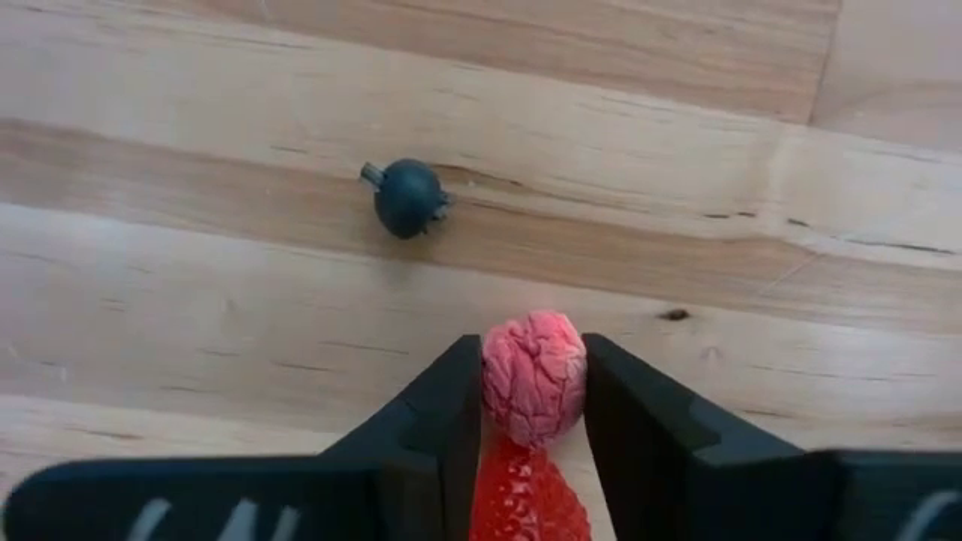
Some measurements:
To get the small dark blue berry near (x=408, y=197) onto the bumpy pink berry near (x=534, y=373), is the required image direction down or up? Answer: down
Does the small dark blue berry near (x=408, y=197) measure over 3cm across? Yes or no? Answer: no
